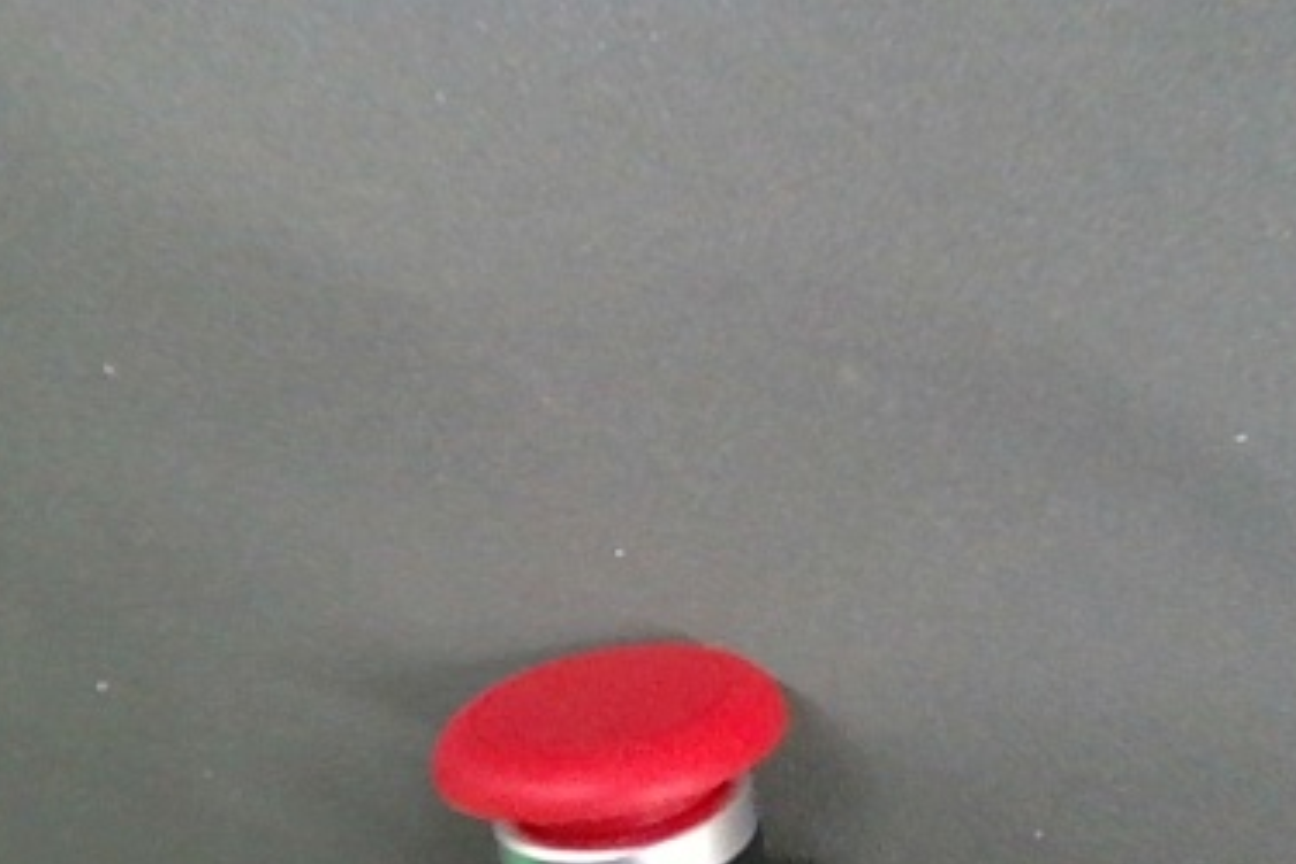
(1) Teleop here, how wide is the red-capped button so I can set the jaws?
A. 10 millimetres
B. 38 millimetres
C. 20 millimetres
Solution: B
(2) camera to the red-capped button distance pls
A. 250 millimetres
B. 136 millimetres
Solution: B
